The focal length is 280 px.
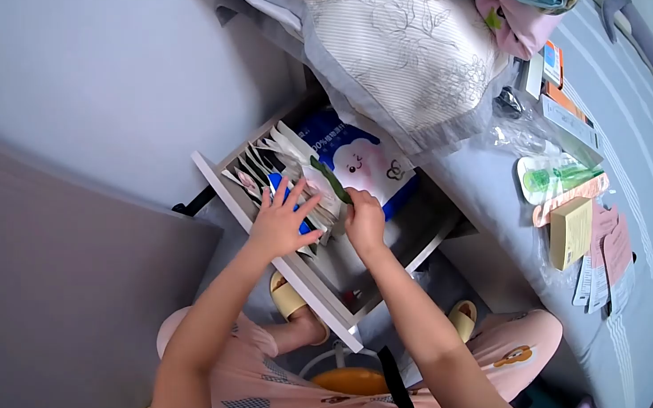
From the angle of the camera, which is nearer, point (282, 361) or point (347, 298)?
point (347, 298)

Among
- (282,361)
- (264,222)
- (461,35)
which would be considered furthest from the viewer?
(282,361)

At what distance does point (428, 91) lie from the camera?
0.26 meters

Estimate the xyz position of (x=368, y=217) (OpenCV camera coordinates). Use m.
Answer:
(0.070, 0.023, 0.457)

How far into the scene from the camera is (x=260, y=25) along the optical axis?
1.222 feet

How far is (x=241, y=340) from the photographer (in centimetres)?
41.6

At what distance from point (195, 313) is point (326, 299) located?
268 mm

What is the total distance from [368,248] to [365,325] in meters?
0.40

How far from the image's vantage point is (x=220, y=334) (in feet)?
1.05

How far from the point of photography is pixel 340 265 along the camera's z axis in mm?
669

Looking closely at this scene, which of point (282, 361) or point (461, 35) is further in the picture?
point (282, 361)

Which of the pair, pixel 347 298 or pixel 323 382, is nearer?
pixel 323 382

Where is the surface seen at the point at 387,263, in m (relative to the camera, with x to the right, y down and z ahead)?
(0.098, 0.095, 0.424)

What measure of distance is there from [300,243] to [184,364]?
0.27m

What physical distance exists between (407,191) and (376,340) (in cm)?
44.9

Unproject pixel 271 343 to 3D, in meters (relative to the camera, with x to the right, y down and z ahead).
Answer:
(-0.105, 0.285, 0.496)

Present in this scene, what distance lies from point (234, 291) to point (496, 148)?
423 millimetres

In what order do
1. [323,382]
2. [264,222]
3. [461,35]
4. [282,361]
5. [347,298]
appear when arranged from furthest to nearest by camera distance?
[282,361]
[347,298]
[323,382]
[264,222]
[461,35]

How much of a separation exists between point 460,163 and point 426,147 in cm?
6.0

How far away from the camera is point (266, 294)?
76.6 centimetres

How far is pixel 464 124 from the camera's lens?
0.852ft

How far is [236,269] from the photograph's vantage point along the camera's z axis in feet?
1.20

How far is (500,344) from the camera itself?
1.160 feet
